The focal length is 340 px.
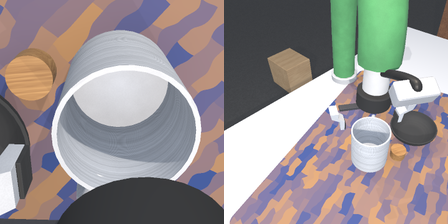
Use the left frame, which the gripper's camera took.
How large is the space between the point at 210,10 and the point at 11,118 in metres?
0.185

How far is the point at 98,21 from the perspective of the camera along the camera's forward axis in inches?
10.48

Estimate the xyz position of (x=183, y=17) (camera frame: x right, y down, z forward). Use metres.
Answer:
(0.056, -0.075, 0.266)

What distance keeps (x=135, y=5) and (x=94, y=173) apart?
0.435 ft

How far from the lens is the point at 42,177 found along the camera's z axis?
0.325m

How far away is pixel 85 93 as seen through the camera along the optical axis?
0.940 ft

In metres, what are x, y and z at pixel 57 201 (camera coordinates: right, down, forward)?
(-0.054, 0.090, 0.337)

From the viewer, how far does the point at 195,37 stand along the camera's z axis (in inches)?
10.75

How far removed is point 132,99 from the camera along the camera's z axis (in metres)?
0.290

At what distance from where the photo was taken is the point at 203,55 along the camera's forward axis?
0.279 meters

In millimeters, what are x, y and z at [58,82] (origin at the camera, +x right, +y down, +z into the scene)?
(-45, -25, 286)

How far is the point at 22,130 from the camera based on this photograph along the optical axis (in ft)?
0.878

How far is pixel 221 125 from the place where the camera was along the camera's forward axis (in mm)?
306

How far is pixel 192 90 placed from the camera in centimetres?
29.2
